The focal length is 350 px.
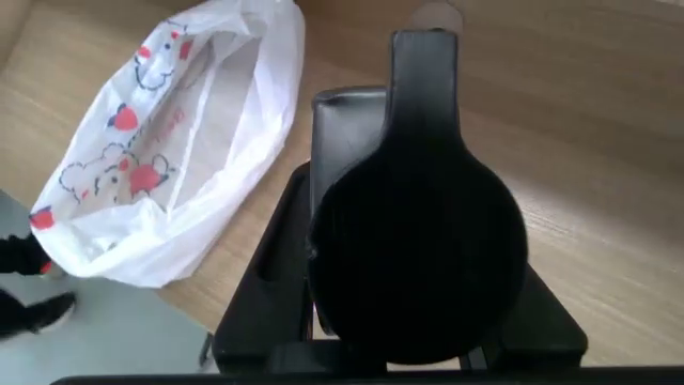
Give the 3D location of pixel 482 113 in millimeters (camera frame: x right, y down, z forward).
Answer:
(141, -76, 339)

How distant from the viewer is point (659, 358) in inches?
10.63

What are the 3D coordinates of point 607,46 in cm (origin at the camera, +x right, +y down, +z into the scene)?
(25.2, -13.6, 32.1)

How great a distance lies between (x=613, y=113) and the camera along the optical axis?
1.015 feet

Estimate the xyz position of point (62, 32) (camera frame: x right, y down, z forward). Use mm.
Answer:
(-411, -238, 519)

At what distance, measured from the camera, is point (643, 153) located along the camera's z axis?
298 mm

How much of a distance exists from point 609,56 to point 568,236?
0.572ft

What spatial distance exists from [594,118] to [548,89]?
47mm

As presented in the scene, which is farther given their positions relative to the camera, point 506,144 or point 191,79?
point 191,79

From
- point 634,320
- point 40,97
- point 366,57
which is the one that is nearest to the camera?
point 634,320

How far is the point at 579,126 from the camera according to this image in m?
0.31

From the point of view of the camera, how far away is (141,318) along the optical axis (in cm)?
123.4

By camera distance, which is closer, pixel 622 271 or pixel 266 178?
pixel 622 271

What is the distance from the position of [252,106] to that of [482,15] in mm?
264

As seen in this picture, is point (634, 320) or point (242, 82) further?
point (242, 82)

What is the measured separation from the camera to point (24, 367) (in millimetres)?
1313

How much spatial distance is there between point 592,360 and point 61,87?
27.82 inches

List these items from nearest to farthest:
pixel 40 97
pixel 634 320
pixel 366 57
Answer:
pixel 634 320 < pixel 366 57 < pixel 40 97

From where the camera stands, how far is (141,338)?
4.005 feet

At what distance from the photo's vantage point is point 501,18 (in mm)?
351

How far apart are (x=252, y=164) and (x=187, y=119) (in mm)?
142

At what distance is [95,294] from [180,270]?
4.028 ft

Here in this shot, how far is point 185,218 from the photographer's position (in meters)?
0.33
